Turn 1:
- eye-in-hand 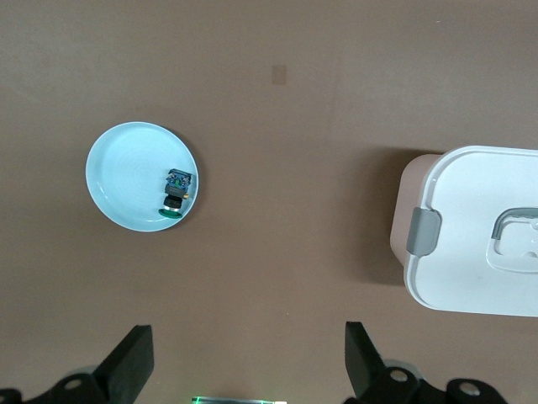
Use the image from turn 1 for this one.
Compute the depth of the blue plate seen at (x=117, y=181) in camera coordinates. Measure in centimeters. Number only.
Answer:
55.1
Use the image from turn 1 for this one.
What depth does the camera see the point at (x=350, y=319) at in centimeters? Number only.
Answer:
63.6
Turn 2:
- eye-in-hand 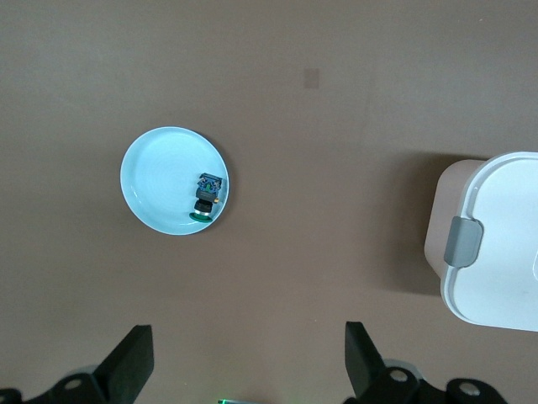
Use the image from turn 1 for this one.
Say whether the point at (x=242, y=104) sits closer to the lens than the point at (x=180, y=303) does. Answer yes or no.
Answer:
Yes.
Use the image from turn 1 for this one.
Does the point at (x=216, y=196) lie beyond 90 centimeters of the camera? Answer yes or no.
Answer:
No.
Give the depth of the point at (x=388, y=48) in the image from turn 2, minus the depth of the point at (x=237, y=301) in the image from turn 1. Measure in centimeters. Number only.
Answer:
-11.8
